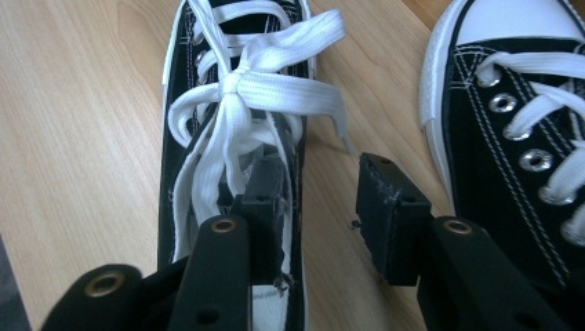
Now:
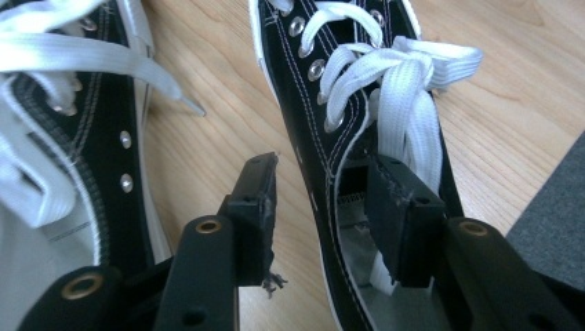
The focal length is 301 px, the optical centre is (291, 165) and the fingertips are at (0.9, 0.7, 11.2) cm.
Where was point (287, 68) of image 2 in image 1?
[484, 143]
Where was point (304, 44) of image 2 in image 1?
[516, 127]
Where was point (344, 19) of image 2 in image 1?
[561, 108]
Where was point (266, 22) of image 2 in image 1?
[452, 86]
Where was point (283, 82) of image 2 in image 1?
[471, 154]
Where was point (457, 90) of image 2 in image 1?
out of view
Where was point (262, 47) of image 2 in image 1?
[441, 109]
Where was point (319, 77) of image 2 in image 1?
[543, 172]
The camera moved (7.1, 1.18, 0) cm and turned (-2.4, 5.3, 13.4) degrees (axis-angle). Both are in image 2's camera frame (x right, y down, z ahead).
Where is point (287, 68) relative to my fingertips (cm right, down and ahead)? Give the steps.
Match in image 1: (484, 143)
Lens distortion: small
Corrected for the turn = (484, 143) rotated by (2.4, -5.3, -13.4) degrees = (437, 93)
Disparity in x = 437 − 287 = 150 px
Pixels from centre = 437 − 291 = 146 px
Depth = (focal length × move right − pixels from centre × move ahead) ÷ disparity = (301 × 7.1 − 146 × 0) ÷ 150 = (2137.1 − 0) ÷ 150 = 2137.1 ÷ 150 = 14.2 cm
Right of the camera = (x − centre x) × depth ÷ focal length = (287 − 291) × 14.2 ÷ 301 = -0.2 cm
Down from the camera = (y − centre y) × depth ÷ focal length = (68 − 165) × 14.2 ÷ 301 = -4.6 cm
From the fingertips = (right, down, depth) − fingertips = (-0.2, -4.6, 14.2) − (0.9, 0.7, 11.2) = (-1.1, -5.3, 3.0) cm
Between the fingers? no
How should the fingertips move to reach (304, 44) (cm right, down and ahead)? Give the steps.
Match in image 1: (516, 127)
Lens distortion: small
Corrected for the turn = (516, 127) rotated by (2.4, -5.3, -13.4) degrees = (462, 71)
Disparity in x = 462 − 304 = 158 px
Pixels from centre = 462 − 291 = 171 px
Depth = (focal length × move right − pixels from centre × move ahead) ÷ disparity = (301 × 7.1 − 171 × 0) ÷ 158 = (2137.1 − 0) ÷ 158 = 2137.1 ÷ 158 = 13.5 cm
Right of the camera = (x − centre x) × depth ÷ focal length = (304 − 291) × 13.5 ÷ 301 = 0.6 cm
Down from the camera = (y − centre y) × depth ÷ focal length = (44 − 165) × 13.5 ÷ 301 = -5.4 cm
From the fingertips = (right, down, depth) − fingertips = (0.6, -5.4, 13.5) − (0.9, 0.7, 11.2) = (-0.3, -6.1, 2.3) cm
Between the fingers? no
